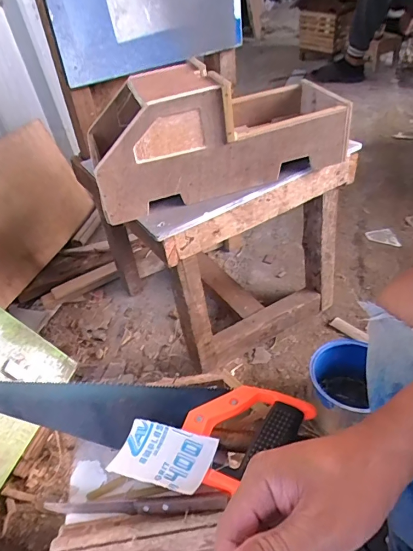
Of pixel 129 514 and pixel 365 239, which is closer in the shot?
pixel 129 514

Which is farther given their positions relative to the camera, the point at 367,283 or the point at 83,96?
the point at 367,283

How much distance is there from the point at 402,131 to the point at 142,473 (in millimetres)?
1682

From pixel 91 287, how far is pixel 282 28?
1760mm

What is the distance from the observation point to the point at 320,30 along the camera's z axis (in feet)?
5.367

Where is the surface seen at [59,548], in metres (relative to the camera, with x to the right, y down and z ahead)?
(-0.137, 0.254, 0.376)

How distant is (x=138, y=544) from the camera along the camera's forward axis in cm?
37.0

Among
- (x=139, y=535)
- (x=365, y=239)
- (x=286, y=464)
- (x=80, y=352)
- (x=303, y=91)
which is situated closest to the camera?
(x=286, y=464)

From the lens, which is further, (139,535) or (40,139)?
(40,139)

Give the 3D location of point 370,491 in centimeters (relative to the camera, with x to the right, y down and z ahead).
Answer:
(9.2, 12.1, 22.8)

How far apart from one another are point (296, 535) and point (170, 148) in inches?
19.07

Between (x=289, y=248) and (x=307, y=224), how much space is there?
0.282 meters

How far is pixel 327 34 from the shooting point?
1633mm

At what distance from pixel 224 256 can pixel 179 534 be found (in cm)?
80.4

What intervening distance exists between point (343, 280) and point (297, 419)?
641 mm

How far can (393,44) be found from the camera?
1617 millimetres

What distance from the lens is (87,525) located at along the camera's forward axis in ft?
1.324

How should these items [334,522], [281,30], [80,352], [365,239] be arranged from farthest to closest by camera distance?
[281,30] → [365,239] → [80,352] → [334,522]

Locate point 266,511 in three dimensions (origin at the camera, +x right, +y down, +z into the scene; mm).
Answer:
(35, 136, 233)

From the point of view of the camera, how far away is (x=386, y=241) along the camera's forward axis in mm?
1104

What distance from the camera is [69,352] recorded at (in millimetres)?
938

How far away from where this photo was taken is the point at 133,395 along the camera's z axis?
47.5 cm

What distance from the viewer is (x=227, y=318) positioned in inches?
38.19
